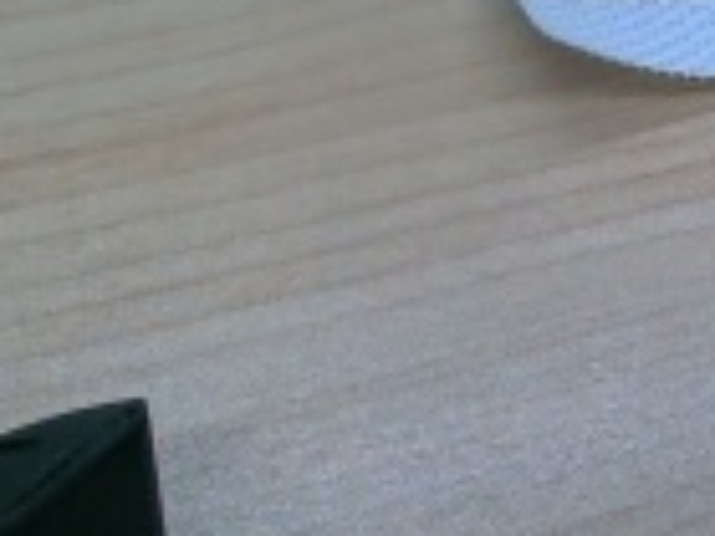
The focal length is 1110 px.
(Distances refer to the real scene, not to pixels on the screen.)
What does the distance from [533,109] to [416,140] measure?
14mm

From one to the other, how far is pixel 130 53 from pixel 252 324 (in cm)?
4.1

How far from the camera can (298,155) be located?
12.8 cm

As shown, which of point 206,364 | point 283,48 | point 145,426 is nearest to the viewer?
point 145,426

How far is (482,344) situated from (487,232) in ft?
0.044

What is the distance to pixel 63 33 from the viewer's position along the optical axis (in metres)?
0.143

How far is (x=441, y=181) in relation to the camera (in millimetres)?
123

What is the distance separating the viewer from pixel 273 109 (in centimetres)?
13.2

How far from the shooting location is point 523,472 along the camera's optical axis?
0.339ft

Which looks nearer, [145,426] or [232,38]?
[145,426]

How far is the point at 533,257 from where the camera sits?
11.6cm

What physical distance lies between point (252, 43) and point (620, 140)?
0.148 feet

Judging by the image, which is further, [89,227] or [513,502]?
[89,227]

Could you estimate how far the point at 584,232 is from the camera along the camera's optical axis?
0.117m

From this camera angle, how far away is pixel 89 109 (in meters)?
0.136

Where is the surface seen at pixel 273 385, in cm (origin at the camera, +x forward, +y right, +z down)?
(11.3, -0.8, 1.2)

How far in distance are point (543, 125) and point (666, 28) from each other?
1.8 cm

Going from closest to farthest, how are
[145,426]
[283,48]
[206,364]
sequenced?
[145,426], [206,364], [283,48]

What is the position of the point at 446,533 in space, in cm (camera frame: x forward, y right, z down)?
(10.1, 0.8, 2.5)

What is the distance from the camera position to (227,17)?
0.462 feet

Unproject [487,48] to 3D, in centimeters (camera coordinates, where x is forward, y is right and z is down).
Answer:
(13.2, 1.6, -2.6)

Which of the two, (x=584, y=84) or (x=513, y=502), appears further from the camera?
(x=584, y=84)

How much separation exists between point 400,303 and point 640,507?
33 mm
